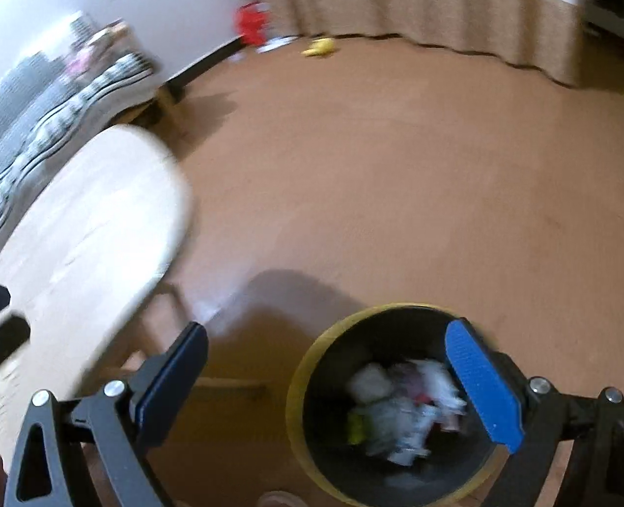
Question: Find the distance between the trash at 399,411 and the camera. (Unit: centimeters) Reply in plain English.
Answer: From the viewpoint of this photo, the trash at 399,411 is 42.4 centimetres away.

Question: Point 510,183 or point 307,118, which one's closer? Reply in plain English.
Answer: Measured from the camera, the closer of point 307,118 and point 510,183 is point 510,183.

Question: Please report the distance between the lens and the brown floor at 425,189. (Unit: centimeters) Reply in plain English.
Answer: The brown floor at 425,189 has a depth from the camera of 72.5 centimetres.

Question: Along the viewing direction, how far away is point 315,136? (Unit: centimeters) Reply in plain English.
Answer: Point 315,136 has a depth from the camera of 96.4 centimetres.

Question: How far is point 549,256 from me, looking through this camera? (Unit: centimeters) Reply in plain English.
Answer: Along the camera's viewing axis, point 549,256 is 53.5 centimetres out.

